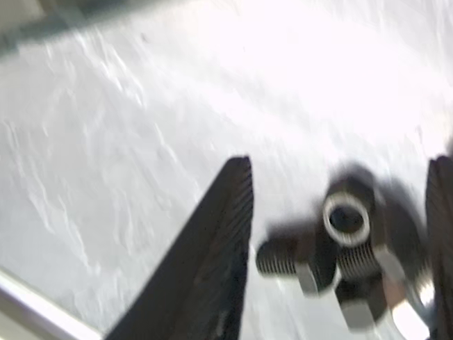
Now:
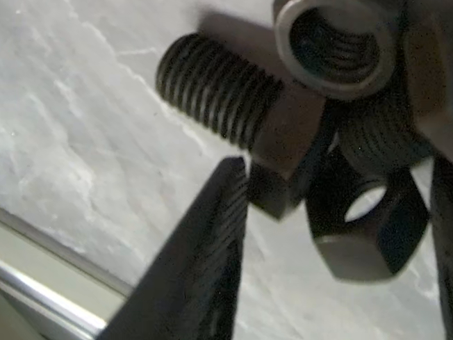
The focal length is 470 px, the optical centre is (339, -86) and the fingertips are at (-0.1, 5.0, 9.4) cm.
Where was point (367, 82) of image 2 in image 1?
[359, 237]
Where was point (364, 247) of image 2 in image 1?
[362, 309]
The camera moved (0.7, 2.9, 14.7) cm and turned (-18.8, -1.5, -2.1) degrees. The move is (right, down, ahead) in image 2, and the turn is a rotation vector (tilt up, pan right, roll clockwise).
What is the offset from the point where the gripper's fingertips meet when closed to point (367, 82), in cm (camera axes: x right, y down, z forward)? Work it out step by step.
Same point in image 1: (359, 237)
Lens distortion: small, but non-square pixels can throw off triangulation
Depth ~ 7.6 cm
Right of the camera ~ 0.5 cm
Down from the camera ~ 2.5 cm
Offset = (right, down, depth) - fingertips = (0.5, 2.5, 7.6) - (-0.1, 5.0, 9.4) = (0.6, -2.5, -1.8) cm
Between the fingers? no
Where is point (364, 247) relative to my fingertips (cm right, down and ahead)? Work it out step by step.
Same point in image 1: (362, 309)
Lens distortion: small, but non-square pixels can throw off triangulation
Depth ~ 7.8 cm
Right of the camera ~ 0.4 cm
Down from the camera ~ 5.2 cm
Offset = (right, down, depth) - fingertips = (0.4, 5.2, 7.8) - (-0.1, 5.0, 9.4) = (0.5, 0.2, -1.6) cm
Between the fingers? yes
